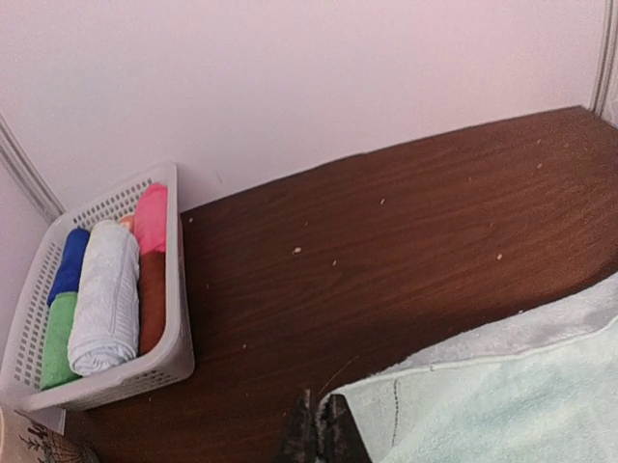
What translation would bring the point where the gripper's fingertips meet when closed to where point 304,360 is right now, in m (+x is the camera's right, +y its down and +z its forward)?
(-0.014, 0.066, 0.218)

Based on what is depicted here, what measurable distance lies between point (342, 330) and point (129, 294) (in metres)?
0.221

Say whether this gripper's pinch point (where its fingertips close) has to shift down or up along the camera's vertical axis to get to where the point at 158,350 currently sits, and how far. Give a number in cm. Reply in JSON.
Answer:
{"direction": "down", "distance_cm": 3.3}

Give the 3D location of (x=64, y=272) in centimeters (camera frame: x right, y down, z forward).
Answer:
(-36.5, 4.5, 37.0)

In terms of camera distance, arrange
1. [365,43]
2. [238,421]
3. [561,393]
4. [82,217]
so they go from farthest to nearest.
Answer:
[82,217]
[365,43]
[238,421]
[561,393]

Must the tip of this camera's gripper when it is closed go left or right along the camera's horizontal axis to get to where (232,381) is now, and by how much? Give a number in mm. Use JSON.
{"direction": "left", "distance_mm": 89}

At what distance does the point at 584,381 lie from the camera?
7.26 inches

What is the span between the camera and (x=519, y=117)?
550 millimetres

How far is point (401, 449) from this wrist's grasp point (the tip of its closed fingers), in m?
0.136

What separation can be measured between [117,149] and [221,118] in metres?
0.179

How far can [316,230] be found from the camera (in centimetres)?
43.6

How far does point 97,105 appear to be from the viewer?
38.1 cm

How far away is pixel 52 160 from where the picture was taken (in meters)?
0.409

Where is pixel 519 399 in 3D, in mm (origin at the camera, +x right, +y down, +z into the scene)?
(155, 122, 197)

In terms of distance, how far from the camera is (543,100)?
21.09 inches

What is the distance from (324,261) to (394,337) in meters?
0.130

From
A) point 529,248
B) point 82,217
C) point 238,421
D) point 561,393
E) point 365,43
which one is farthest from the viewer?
point 82,217

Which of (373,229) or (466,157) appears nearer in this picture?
(373,229)

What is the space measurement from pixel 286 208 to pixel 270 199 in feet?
0.133

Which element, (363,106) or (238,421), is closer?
(238,421)

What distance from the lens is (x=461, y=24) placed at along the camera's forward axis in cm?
41.4

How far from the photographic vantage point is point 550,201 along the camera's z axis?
0.382m

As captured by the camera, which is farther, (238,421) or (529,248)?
(529,248)

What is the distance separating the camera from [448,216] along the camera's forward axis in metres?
0.404

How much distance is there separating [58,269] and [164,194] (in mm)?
204

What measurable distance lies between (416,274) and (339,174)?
0.229m

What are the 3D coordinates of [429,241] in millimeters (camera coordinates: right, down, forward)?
(137, 0, 381)
